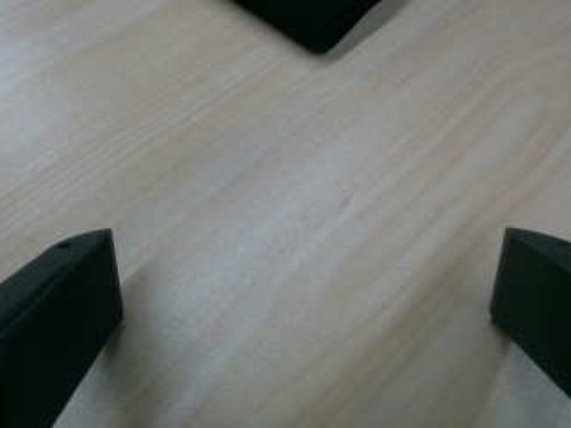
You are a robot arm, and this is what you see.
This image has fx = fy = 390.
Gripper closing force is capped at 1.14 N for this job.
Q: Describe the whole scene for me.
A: The camera looks at a pale wood-grain surface with faint diagonal streaks. Two dark gripper fingers come in from the lower left and right with nothing held between them. A black item with a corner pointing into the frame is cut off by the top edge.
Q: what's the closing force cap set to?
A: 1.14 N
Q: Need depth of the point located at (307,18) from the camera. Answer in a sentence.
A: That's 5.7 inches.
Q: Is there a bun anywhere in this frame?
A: No, no bun in view.
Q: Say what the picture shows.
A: A light wood-grain surface seen from a wrist camera, with dark gripper fingers at the left and right edges and part of a black object at the top.
